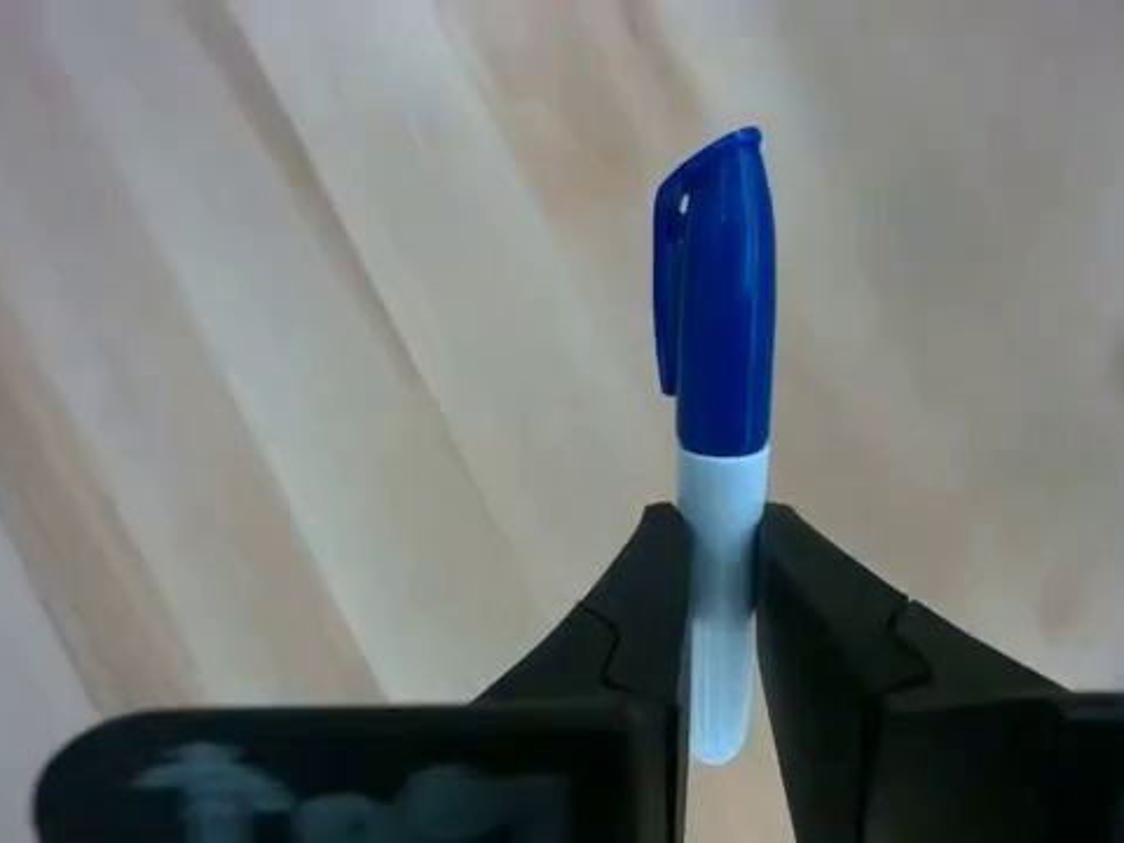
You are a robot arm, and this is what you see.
Q1. Need to know how long the blue cap located at (715, 214) is before moving on. (Unit: inches) Number only.
A1. 1.5

Q2. Camera distance of the blue cap located at (715, 214)? (Unit: inches) Number only.
A2. 3.5

